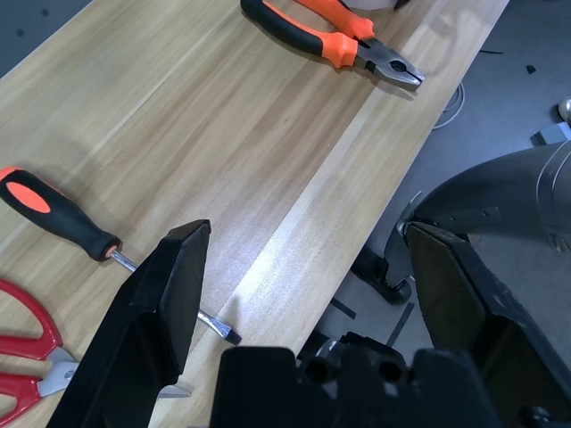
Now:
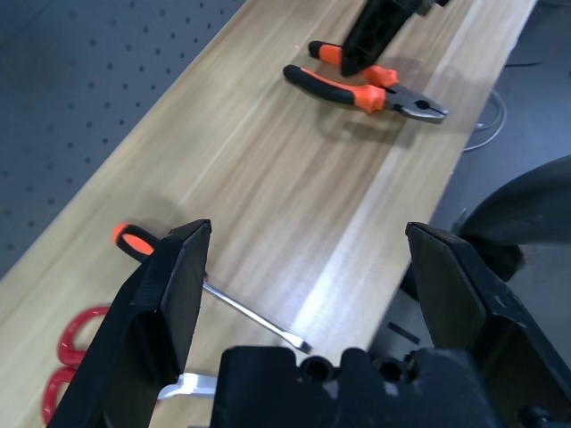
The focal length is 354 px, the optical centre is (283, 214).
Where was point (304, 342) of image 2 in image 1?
[233, 332]
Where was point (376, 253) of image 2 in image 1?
[328, 233]
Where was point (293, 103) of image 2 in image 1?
[249, 44]
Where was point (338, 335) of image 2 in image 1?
[275, 324]
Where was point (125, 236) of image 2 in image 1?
[9, 185]
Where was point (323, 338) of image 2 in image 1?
[256, 327]
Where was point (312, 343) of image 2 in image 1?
[242, 333]
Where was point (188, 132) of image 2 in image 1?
[114, 61]
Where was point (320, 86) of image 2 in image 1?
[283, 26]
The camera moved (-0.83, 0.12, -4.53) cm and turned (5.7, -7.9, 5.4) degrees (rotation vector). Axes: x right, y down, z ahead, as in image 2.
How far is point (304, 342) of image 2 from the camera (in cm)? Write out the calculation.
Same point in image 1: (233, 332)
Lens distortion: small
With the camera's turn undone = (233, 332) rotated by (-5.7, 7.9, -5.4) degrees = (294, 374)
Disparity in y = 374 - 342 = 32 px
Pixels from centre = 374 - 214 = 160 px
Depth = (focal length * move down - pixels from centre * move ahead) / disparity = (354 * 0.12 - 160 * (-4.53)) / 32 = (42.48 - (-724.8)) / 32 = 767.28 / 32 = 24.0 cm
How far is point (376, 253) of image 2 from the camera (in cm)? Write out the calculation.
Same point in image 1: (328, 233)
Lens distortion: small
With the camera's turn undone = (328, 233) rotated by (-5.7, 7.9, -5.4) degrees = (383, 263)
Disparity in y = 263 - 253 = 10 px
Pixels from centre = 263 - 214 = 49 px
Depth = (focal length * move down - pixels from centre * move ahead) / disparity = (354 * 0.12 - 49 * (-4.53)) / 10 = (42.48 - (-221.97)) / 10 = 264.45 / 10 = 26.4 cm
